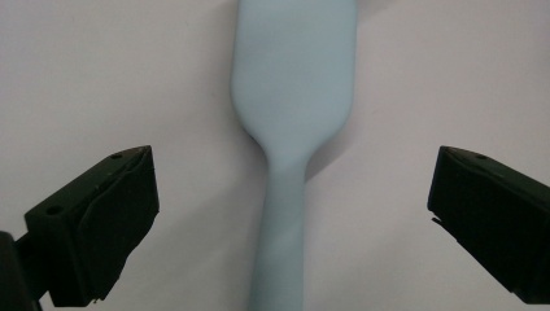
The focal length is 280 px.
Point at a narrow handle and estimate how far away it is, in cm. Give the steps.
Location: (278, 275)
Opposite edges: (259, 236), (302, 237)
Span in the image = sqrt((302 - 259)**2 + (237 - 236)**2) = 43 px
Actual span ~ 2.2 cm
Distance = focal length * actual span / span in the image = 280 * 2.2 / 43 = 14.3 cm
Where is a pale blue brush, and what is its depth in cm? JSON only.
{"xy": [295, 40], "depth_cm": 15.1}
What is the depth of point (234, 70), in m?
0.153
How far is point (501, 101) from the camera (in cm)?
21.5
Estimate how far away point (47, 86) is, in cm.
17.0
